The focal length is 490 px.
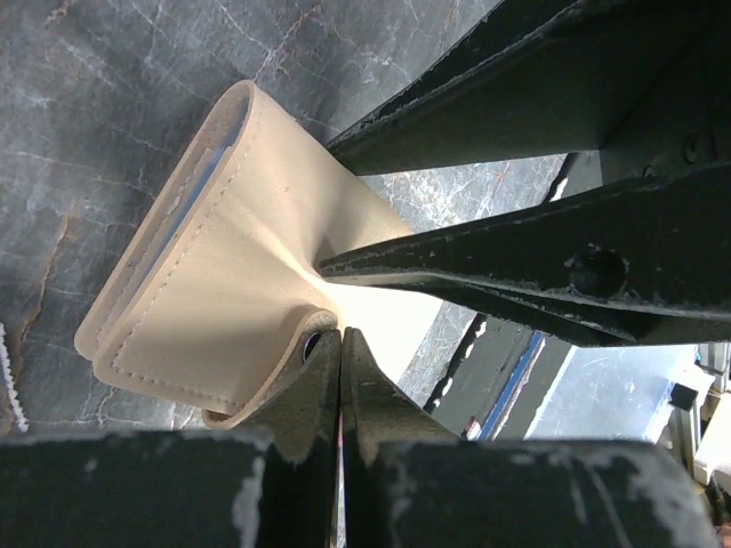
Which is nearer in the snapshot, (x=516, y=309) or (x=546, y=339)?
(x=516, y=309)

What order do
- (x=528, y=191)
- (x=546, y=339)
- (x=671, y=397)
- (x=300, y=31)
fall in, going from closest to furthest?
(x=300, y=31)
(x=528, y=191)
(x=546, y=339)
(x=671, y=397)

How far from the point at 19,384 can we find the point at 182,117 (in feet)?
0.234

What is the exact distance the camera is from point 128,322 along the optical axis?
100mm

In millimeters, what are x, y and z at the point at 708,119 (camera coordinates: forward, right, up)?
(93, 63, 28)

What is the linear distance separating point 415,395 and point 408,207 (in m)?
0.090

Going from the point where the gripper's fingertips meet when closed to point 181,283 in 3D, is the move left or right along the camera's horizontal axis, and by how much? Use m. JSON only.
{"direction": "left", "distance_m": 0.032}

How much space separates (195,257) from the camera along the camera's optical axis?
10.7cm

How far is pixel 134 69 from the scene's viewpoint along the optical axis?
0.105m

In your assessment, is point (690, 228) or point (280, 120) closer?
point (690, 228)

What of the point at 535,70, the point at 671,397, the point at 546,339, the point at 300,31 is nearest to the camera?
the point at 535,70

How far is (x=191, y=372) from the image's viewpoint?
11.6cm

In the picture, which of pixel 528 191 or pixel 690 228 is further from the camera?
pixel 528 191

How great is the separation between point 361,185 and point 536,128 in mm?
49

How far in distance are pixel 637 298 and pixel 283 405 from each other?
59mm

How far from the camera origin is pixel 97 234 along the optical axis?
4.31 inches

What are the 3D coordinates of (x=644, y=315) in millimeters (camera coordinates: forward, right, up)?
(110, 61, -9)

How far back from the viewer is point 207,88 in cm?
11.8

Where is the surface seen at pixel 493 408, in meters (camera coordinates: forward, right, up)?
(0.284, 0.073, -0.077)

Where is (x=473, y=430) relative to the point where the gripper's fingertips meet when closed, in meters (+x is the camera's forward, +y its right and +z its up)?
(0.127, 0.068, -0.068)

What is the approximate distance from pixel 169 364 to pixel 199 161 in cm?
4.9

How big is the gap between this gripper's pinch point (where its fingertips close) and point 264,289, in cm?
3.4

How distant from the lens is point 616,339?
126 mm

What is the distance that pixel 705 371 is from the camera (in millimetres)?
733

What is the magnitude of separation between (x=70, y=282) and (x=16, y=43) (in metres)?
0.049

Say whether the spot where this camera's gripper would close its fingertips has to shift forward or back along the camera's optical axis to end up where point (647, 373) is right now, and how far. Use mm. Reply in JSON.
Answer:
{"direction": "forward", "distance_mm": 372}

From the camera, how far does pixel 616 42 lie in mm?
93
